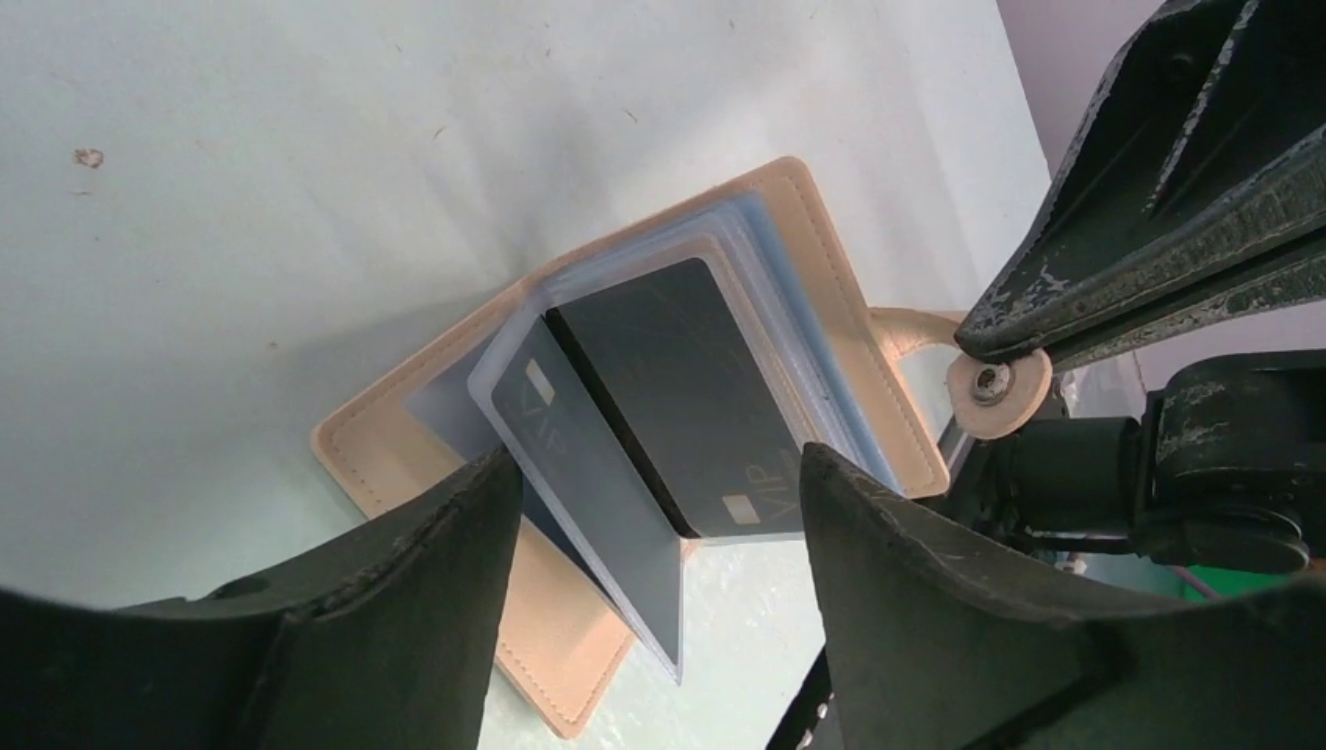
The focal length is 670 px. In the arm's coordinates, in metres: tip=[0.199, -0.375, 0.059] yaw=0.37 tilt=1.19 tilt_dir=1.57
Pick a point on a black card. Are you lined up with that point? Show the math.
Black card: at (651, 335)
Where the gripper would land, going straight down: (586, 461)
Error right in the picture ≈ 0.009 m
Error up in the picture ≈ 0.031 m
Picture right, in the arm's axes = (cos(yaw), sin(yaw)) = (cos(0.37), sin(0.37)) = (0.932, 0.362)
Picture up, in the arm's axes = (-sin(yaw), cos(yaw)) = (-0.362, 0.932)
Move = error right · picture right + error up · picture up = 0.009 · (0.932, 0.362) + 0.031 · (-0.362, 0.932) = (-0.003, 0.032) m
Goal = tip + move = (0.199, -0.375) + (-0.003, 0.032) = (0.196, -0.343) m
Length of the move = √((-0.003)² + 0.032²) = 0.032 m
Lined up (within 0.02 m)? 0.032 ≥ 0.02, so no
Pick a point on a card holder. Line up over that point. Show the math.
Card holder: at (563, 633)
Where the gripper would land, going straight down: (586, 461)
Error right in the picture ≈ 0.011 m (measured parallel to the ground, though from here the point appears left of the landing spot)
Error up in the picture ≈ -0.046 m
Picture right, in the arm's axes = (cos(yaw), sin(yaw)) = (cos(0.37), sin(0.37)) = (0.932, 0.362)
Picture up, in the arm's axes = (-sin(yaw), cos(yaw)) = (-0.362, 0.932)
Move = error right · picture right + error up · picture up = 0.011 · (0.932, 0.362) + (-0.046) · (-0.362, 0.932) = (0.027, -0.039) m
Goal = tip + move = (0.199, -0.375) + (0.027, -0.039) = (0.226, -0.414) m
Length of the move = √(0.027² + (-0.039)²) = 0.047 m
Lined up before moving (within 0.02 m)? 0.047 ≥ 0.02, so no
